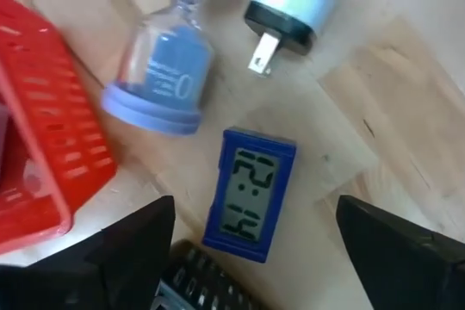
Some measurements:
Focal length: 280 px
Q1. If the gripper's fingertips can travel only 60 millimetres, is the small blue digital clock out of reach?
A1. no

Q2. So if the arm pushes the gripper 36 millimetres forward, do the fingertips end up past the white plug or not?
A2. yes

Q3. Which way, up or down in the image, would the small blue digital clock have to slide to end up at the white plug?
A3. up

